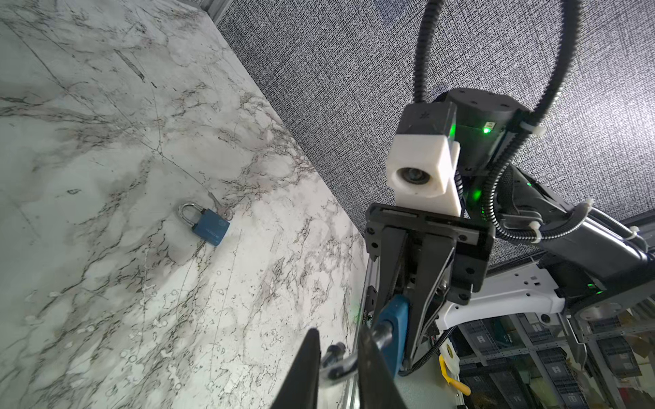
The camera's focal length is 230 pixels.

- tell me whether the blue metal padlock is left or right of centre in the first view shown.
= left
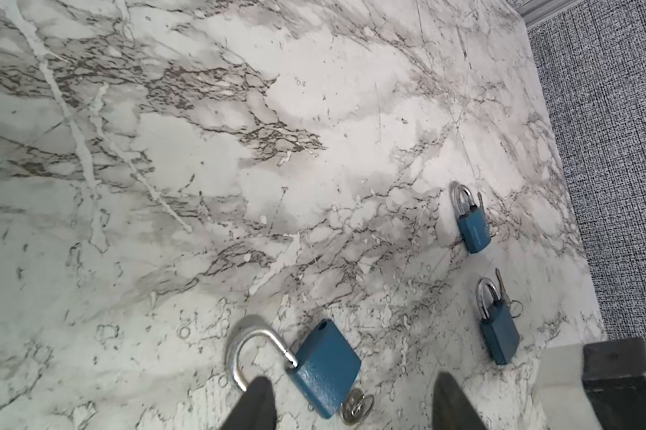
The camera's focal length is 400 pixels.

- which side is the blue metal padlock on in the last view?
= right
